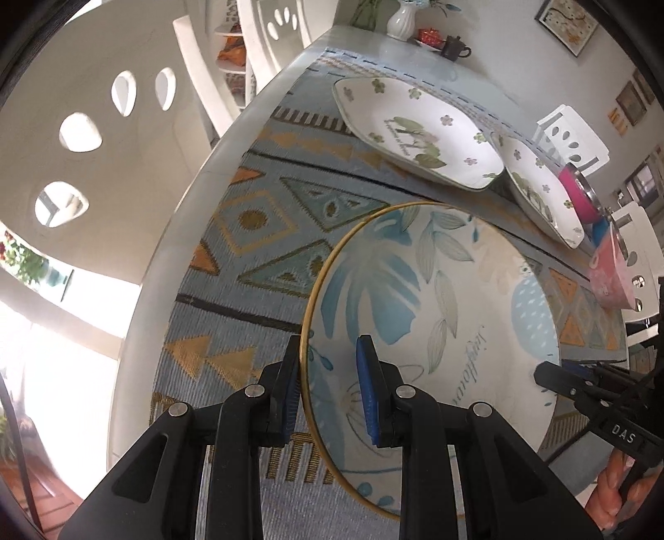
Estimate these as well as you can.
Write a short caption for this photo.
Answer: Gripper reaching toward a leaf-print plate
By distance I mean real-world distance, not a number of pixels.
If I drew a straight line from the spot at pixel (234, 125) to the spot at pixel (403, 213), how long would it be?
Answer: ~18.1 centimeters.
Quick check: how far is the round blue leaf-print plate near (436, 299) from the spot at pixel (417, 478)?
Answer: ~12.3 centimeters.
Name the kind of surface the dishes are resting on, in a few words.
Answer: a table with a patterned cloth
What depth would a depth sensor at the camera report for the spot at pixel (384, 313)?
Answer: ~13.8 centimeters.
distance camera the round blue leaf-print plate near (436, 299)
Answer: ~15.3 centimeters.
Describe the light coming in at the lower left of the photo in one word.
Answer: bright
